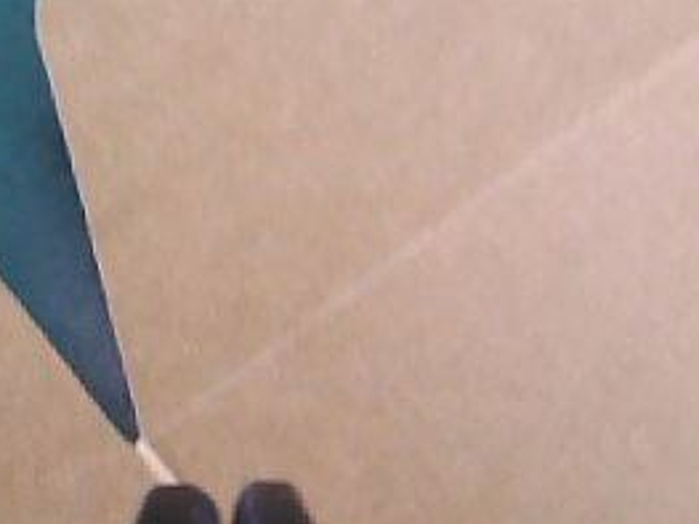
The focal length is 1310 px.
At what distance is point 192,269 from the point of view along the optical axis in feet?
0.862

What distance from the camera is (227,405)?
253 millimetres

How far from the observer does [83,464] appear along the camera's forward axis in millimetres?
261

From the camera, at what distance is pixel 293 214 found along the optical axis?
0.257 meters

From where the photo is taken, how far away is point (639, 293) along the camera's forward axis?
0.234m

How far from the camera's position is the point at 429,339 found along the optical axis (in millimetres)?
243

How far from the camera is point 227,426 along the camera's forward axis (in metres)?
0.252

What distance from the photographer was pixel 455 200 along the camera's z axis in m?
0.247

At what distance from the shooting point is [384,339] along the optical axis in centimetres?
24.5
